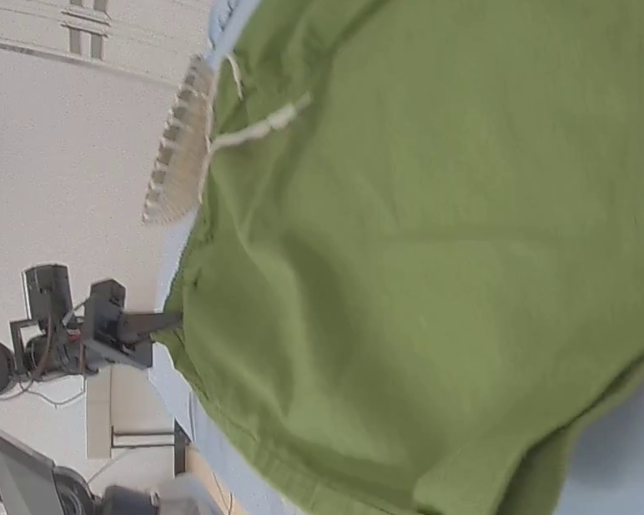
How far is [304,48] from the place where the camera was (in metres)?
0.300

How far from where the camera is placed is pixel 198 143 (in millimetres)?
576

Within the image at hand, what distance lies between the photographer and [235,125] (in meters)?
0.398

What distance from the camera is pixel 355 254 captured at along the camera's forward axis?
19.9cm

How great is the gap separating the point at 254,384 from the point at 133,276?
293.7 cm

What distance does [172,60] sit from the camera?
91.16 inches

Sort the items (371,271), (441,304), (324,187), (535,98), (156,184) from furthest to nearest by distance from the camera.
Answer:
(156,184)
(324,187)
(371,271)
(441,304)
(535,98)

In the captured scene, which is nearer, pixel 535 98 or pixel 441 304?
pixel 535 98

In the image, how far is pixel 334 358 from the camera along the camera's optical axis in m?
0.185

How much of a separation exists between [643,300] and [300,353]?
0.513ft

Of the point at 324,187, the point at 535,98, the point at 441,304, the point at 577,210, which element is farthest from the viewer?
the point at 324,187

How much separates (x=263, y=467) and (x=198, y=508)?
288 mm

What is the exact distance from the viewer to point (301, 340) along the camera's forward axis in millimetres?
204

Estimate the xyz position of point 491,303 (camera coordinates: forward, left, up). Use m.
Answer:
(0.120, -0.049, -0.013)

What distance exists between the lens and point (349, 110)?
24.3cm

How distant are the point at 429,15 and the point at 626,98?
125 mm

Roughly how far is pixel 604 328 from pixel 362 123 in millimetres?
172

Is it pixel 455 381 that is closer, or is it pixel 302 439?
pixel 455 381

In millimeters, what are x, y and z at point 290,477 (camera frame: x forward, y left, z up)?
(201, 21, -104)

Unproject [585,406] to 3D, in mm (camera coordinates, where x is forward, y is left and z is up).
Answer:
(73, -52, -30)

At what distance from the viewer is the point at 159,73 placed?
8.009ft

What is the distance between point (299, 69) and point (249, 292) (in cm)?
15.7

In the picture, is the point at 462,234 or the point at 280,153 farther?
the point at 280,153
